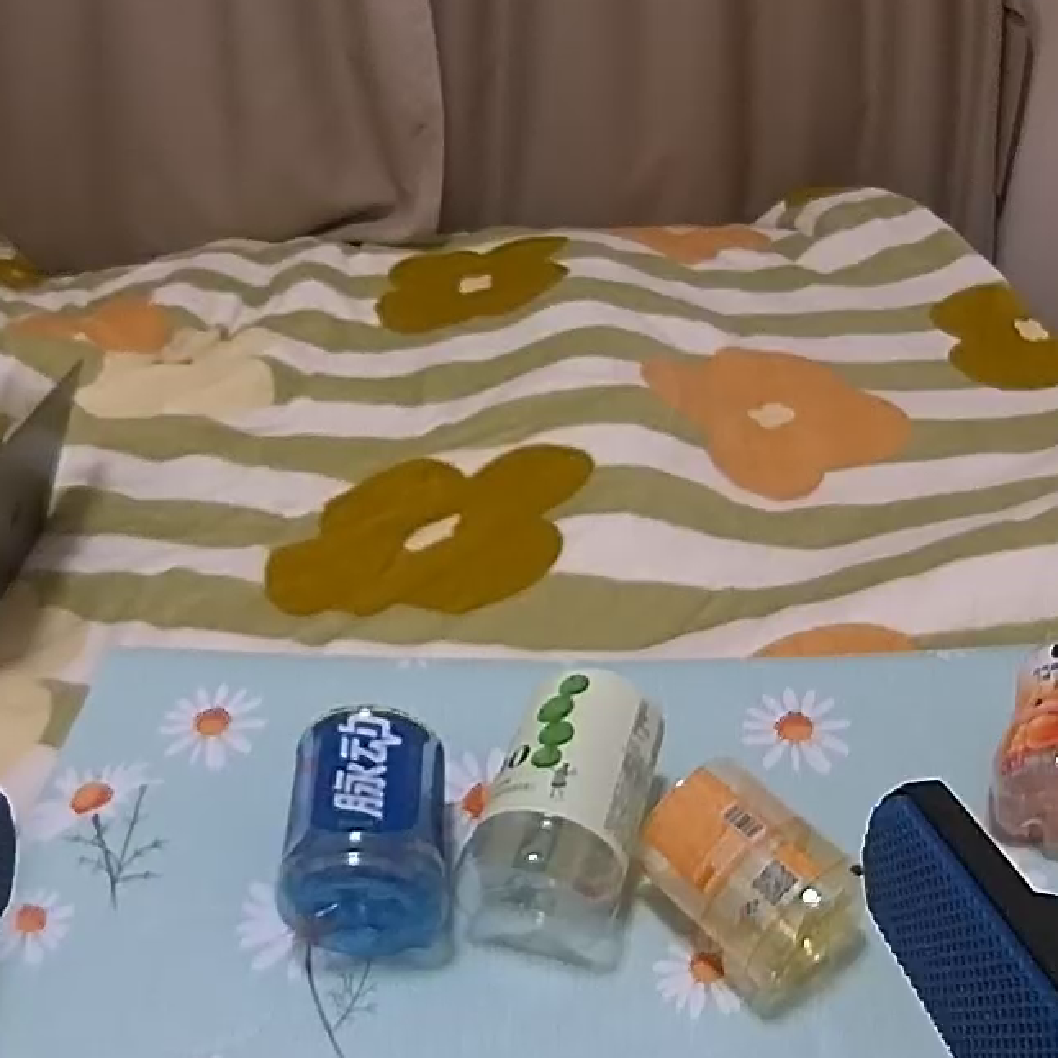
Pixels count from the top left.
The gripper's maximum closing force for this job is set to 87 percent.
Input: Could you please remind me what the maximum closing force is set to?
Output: The maximum closing force is set to 87 percent.
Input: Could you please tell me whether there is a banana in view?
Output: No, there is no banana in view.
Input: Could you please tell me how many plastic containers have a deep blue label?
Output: Just one
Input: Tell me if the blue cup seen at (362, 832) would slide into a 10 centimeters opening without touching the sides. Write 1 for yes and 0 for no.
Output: 1
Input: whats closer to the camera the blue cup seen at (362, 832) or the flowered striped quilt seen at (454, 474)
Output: the blue cup
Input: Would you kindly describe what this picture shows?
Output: Several clear plastic containers with colourful labels lie on a light blue daisy-patterned surface, with a striped, flowered fabric and brown curtains behind them and parts of a gripper at the edges.
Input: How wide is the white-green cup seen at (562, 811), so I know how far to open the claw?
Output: 6.1 centimeters
